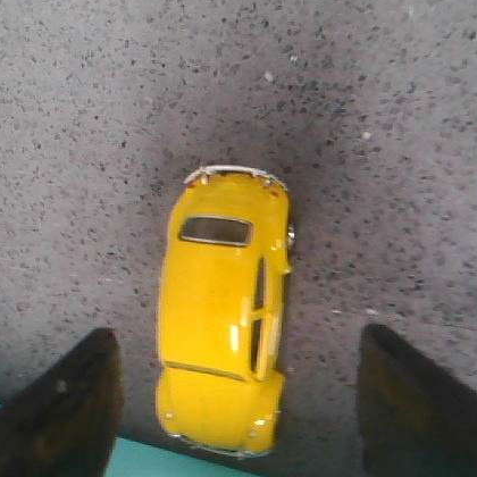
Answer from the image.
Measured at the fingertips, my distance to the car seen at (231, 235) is 81 millimeters.
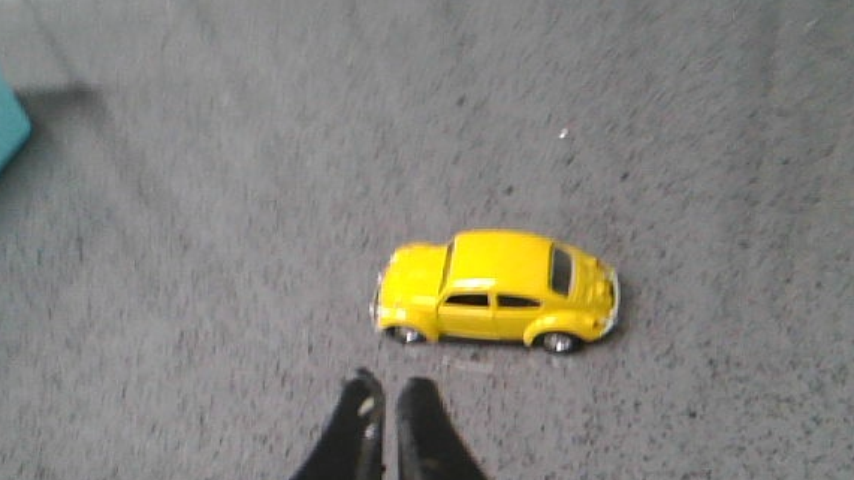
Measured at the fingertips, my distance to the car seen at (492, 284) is 202 millimeters.
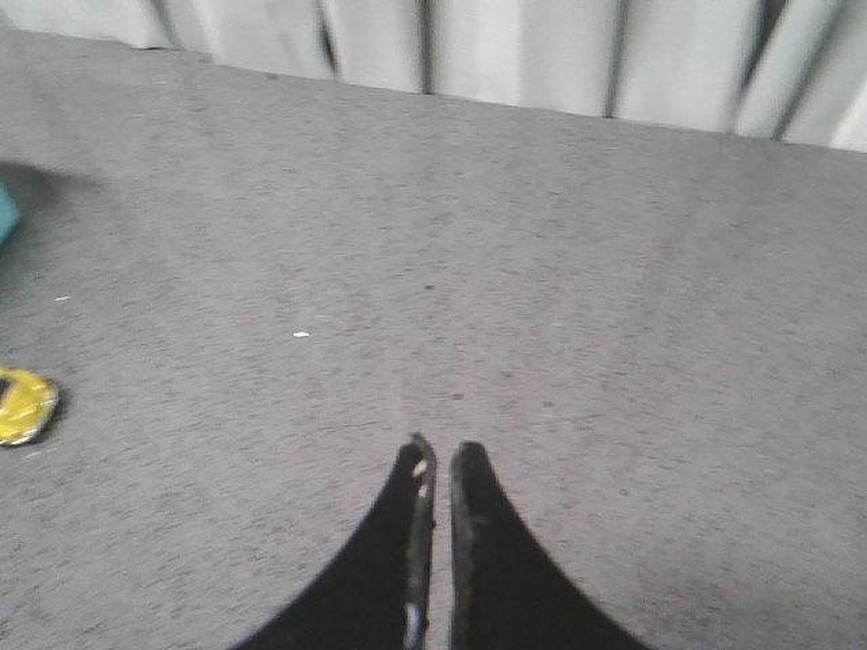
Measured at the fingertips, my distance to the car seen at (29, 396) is 400 millimeters.
